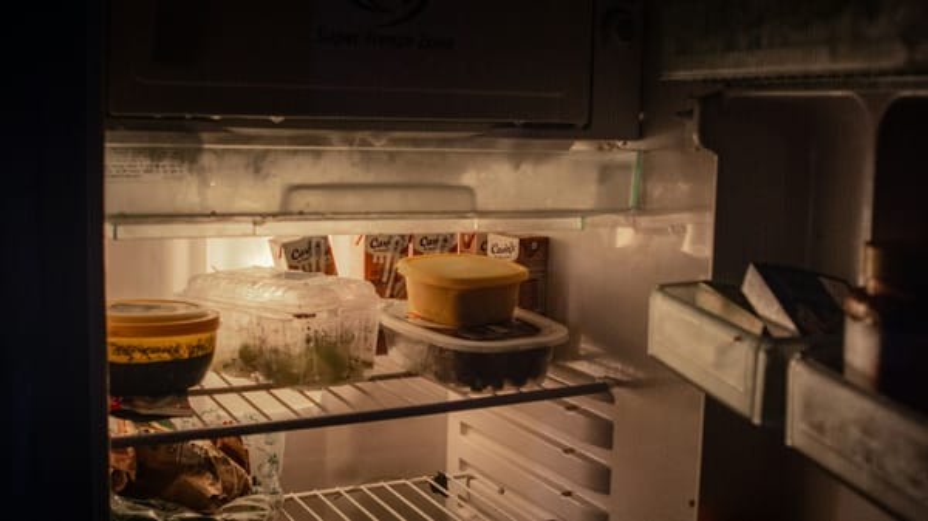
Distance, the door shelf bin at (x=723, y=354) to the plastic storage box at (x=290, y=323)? 0.46 m.
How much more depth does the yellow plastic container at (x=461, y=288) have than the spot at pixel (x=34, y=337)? 0.34 m.
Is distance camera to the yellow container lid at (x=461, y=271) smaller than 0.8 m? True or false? False.
